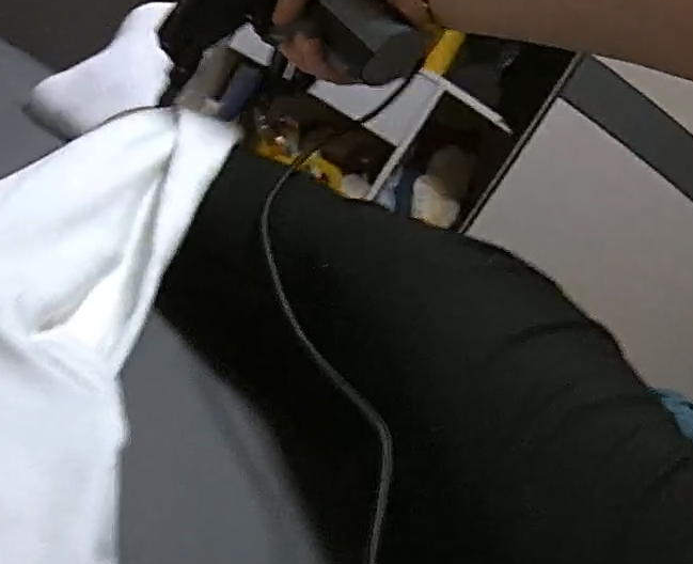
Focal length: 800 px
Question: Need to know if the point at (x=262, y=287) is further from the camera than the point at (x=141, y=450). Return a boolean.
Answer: True

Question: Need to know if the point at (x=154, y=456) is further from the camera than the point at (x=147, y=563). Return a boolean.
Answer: True

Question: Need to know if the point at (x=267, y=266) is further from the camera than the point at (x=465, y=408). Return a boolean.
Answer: True

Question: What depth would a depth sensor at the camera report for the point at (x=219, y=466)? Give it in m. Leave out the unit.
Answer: 0.32

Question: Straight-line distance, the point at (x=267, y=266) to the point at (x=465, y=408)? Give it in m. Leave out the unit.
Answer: 0.13

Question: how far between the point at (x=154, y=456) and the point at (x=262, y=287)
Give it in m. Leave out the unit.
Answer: 0.12

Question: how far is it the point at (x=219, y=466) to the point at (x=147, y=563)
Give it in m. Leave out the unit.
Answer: 0.08

